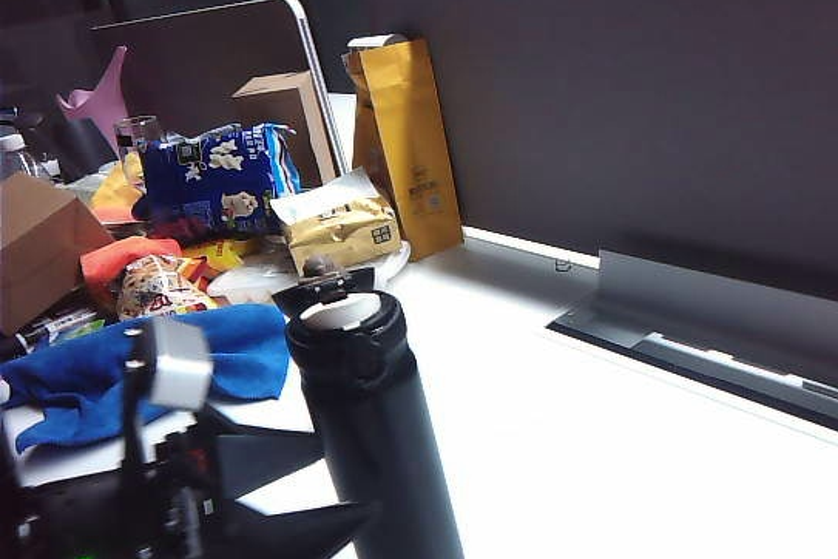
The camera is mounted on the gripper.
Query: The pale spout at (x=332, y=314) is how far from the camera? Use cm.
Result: Approx. 35.6 cm.
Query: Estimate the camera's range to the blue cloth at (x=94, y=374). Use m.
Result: Approx. 0.721 m.
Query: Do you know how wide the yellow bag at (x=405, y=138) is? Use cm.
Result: Approx. 13.0 cm.
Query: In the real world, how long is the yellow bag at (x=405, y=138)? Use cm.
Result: Approx. 28.2 cm.
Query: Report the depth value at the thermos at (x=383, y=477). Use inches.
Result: Approx. 15.1 in.
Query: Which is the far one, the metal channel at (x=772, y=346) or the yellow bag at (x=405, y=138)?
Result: The yellow bag.
